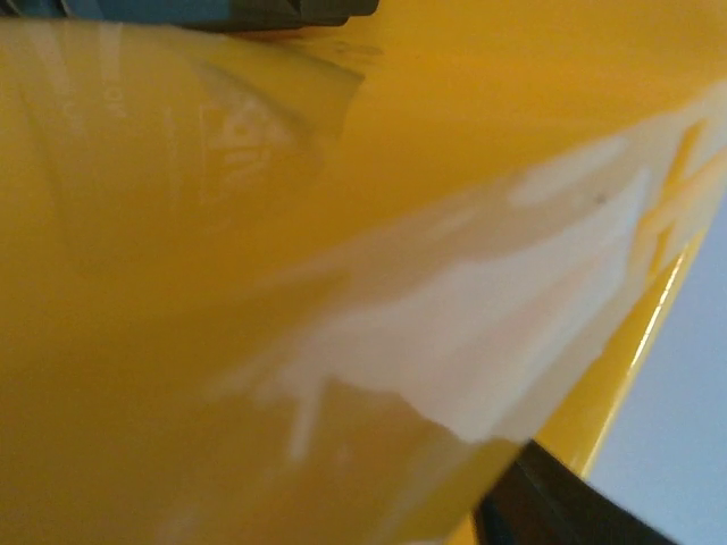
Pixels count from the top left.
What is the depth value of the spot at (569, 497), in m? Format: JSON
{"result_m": 0.060}

